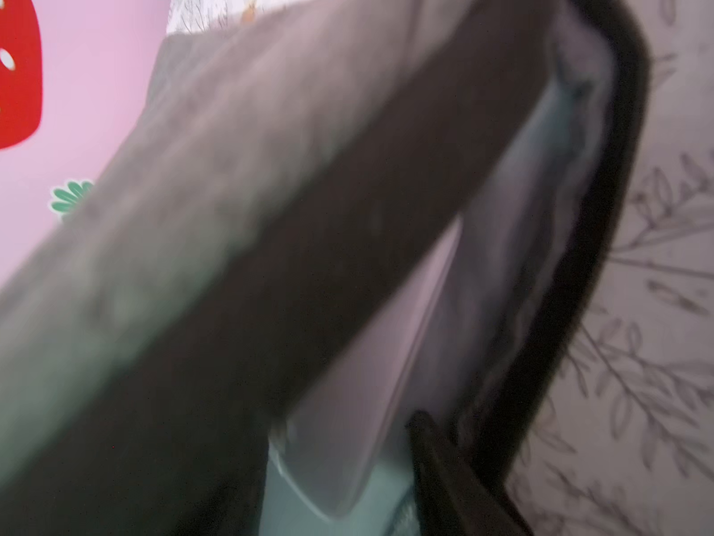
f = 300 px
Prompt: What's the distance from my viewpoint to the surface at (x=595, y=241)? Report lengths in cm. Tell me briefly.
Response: The distance from the camera to the surface at (x=595, y=241) is 7.8 centimeters.

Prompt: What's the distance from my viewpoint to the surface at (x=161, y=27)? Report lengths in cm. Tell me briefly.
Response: The distance from the camera to the surface at (x=161, y=27) is 35.2 centimeters.

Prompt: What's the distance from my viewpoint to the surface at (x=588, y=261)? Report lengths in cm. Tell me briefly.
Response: The distance from the camera to the surface at (x=588, y=261) is 7.9 centimeters.

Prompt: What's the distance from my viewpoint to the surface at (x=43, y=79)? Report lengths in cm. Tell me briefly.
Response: The distance from the camera to the surface at (x=43, y=79) is 29.9 centimeters.

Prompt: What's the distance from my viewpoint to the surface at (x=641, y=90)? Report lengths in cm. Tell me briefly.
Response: The distance from the camera to the surface at (x=641, y=90) is 7.5 centimeters.

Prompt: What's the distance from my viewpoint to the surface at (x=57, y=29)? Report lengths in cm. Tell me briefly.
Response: The distance from the camera to the surface at (x=57, y=29) is 29.6 centimeters.

